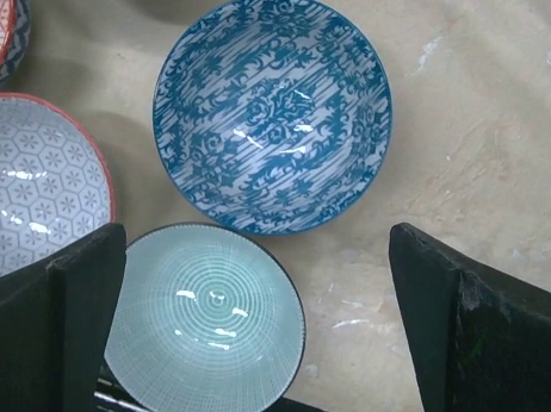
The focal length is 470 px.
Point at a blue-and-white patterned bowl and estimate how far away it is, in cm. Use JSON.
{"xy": [272, 113], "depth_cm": 27.7}
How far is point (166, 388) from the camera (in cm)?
26.3
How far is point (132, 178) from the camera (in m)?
0.302
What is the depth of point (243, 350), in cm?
27.5
